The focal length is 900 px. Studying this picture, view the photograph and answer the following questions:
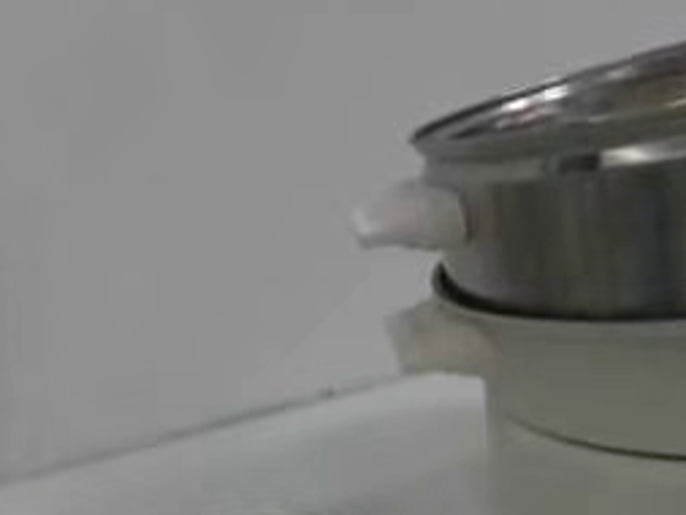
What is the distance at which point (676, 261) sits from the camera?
1.021 ft

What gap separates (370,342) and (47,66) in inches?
13.59

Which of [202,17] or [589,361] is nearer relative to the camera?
[589,361]

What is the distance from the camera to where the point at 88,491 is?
2.226 ft

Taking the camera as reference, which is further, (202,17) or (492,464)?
(202,17)

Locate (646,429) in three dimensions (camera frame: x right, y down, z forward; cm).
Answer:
(11.1, 6.4, 33.9)

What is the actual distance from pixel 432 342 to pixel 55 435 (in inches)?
18.46

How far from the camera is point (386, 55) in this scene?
0.725 m

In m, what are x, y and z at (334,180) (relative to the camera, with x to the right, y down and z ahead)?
(-0.009, -0.061, 0.738)

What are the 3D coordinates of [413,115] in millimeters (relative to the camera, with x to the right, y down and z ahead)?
(53, -111, 735)

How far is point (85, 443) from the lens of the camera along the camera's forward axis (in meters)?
0.755

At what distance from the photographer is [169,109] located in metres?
0.716

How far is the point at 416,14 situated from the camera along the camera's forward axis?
72.2cm

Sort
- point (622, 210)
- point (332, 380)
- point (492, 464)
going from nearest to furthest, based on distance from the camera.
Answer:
point (622, 210) → point (492, 464) → point (332, 380)

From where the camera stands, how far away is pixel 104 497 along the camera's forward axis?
663 mm

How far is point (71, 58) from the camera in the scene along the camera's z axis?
70.4cm

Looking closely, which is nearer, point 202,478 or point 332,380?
point 202,478

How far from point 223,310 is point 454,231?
0.397 metres

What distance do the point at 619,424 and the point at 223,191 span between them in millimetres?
450

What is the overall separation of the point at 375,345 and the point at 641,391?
439 millimetres

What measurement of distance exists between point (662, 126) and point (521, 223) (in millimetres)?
65

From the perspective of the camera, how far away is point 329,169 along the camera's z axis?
2.414 feet

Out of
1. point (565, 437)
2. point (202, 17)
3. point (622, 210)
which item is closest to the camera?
point (622, 210)
